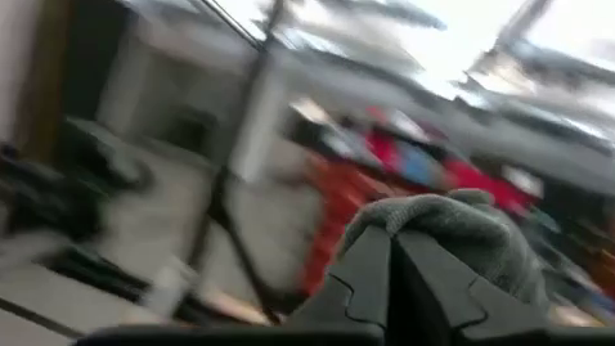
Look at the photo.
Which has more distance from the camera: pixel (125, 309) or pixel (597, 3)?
pixel (597, 3)
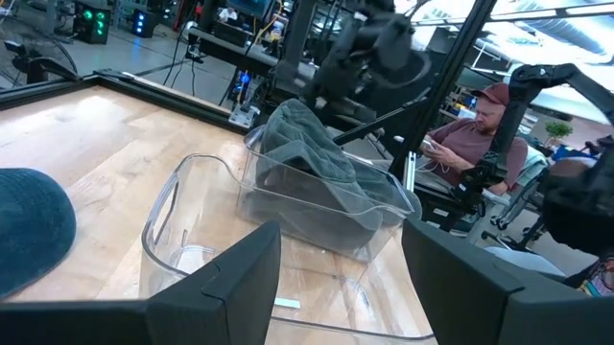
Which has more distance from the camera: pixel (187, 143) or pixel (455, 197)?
pixel (455, 197)
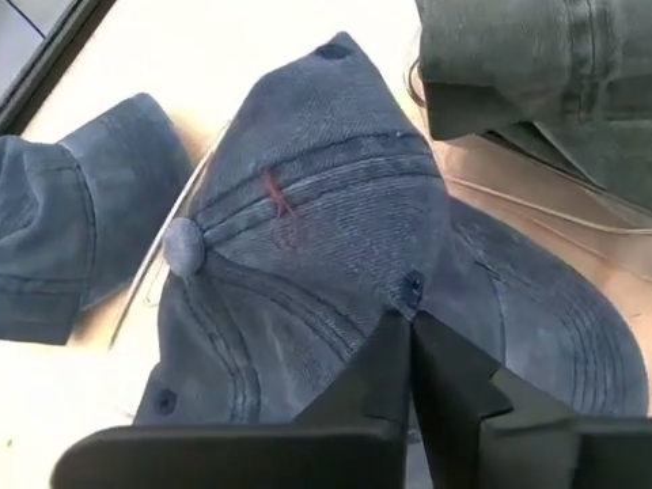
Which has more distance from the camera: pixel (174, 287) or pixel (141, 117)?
pixel (141, 117)
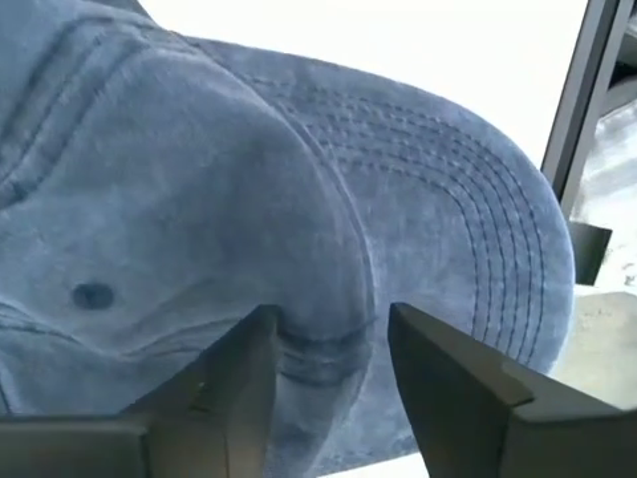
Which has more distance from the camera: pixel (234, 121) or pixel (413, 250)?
pixel (413, 250)
